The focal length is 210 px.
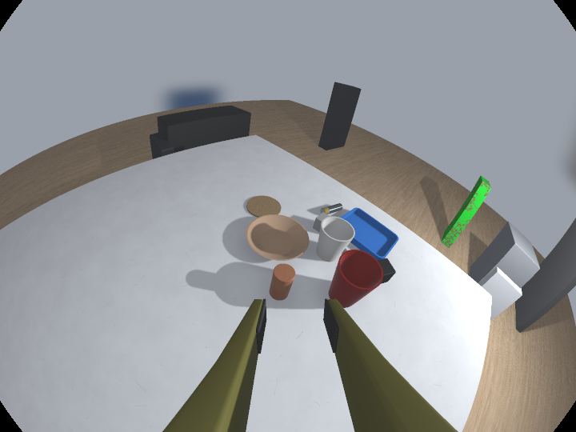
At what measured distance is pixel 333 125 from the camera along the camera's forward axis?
2.634 m

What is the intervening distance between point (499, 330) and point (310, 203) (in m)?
2.063

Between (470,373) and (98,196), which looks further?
(98,196)

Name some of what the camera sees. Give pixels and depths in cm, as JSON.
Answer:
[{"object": "plate", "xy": [277, 237], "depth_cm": 48.7}, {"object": "cylinder", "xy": [282, 282], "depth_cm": 32.7}, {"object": "block", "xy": [386, 270], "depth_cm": 41.3}, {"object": "tray", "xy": [370, 234], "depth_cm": 55.5}, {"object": "coaster", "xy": [263, 206], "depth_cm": 56.5}, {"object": "cup", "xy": [338, 231], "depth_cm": 47.1}]

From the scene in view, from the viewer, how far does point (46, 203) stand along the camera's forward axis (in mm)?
386

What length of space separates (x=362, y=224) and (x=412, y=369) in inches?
15.81

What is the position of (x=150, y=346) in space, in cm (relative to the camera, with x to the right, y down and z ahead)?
(-22.2, 21.1, 24.9)

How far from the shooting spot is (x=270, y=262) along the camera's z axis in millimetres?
435

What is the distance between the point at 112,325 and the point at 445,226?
274.0 centimetres

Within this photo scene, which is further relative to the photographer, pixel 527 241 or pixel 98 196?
pixel 527 241

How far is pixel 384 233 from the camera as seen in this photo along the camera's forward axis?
56.8 centimetres

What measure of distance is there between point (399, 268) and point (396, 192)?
7.098ft

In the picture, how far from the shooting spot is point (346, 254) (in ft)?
1.196

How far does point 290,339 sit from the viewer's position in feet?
1.033

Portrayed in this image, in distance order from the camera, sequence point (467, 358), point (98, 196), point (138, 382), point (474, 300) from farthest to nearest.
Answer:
point (98, 196) → point (474, 300) → point (467, 358) → point (138, 382)

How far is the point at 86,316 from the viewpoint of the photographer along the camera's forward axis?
0.237m

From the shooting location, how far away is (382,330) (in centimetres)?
34.4

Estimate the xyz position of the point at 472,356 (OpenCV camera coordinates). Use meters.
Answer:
(0.433, 0.329, 0.285)
